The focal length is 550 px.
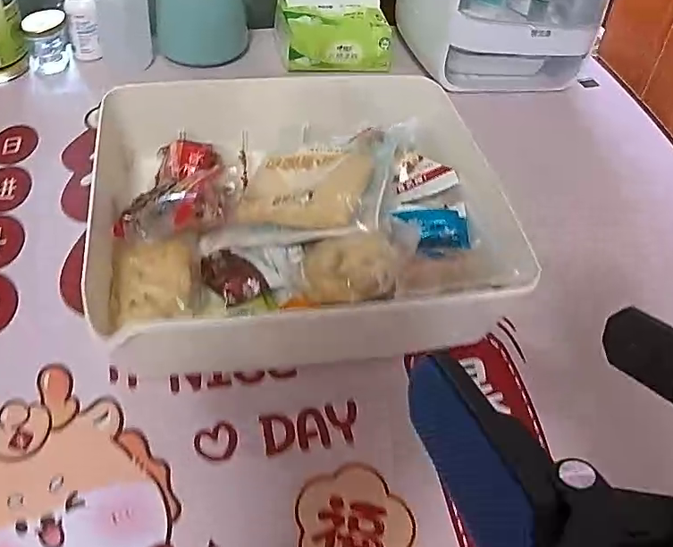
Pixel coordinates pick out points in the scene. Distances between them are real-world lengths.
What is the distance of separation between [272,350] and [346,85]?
0.845 ft

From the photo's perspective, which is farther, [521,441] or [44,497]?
[44,497]

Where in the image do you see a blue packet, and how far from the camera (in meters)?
(434, 230), 0.446 meters

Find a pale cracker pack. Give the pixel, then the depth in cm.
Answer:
(309, 189), 42.7 cm

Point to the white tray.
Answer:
[318,341]

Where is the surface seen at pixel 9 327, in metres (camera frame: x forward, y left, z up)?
(0.371, 0.249, -0.048)

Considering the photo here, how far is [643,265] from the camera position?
0.529 metres

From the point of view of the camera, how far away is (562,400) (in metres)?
0.422

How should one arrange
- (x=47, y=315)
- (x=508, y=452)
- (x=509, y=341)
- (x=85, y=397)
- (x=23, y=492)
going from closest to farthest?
(x=508, y=452) < (x=23, y=492) < (x=85, y=397) < (x=47, y=315) < (x=509, y=341)

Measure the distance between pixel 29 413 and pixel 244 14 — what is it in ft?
1.624

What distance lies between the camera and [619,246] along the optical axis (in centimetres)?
53.9

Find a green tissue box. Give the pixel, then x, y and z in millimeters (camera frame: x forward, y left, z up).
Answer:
[336,33], at (592, -10, 272)

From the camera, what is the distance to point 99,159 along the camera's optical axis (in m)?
0.378

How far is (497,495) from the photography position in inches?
3.34

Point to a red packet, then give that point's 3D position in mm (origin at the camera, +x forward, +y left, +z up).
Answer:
(189, 163), at (464, 128, 97)

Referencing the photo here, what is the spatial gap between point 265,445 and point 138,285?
0.486 feet

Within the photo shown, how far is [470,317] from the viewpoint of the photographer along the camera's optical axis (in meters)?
0.388

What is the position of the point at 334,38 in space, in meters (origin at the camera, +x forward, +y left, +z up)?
(0.594, -0.007, 0.266)

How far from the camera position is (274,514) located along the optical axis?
13.25 inches

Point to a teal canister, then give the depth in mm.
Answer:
(202,6), 539 mm

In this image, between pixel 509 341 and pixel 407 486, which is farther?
pixel 509 341

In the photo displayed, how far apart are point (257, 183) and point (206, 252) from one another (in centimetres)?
8.1

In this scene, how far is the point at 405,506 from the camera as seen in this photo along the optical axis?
355 mm
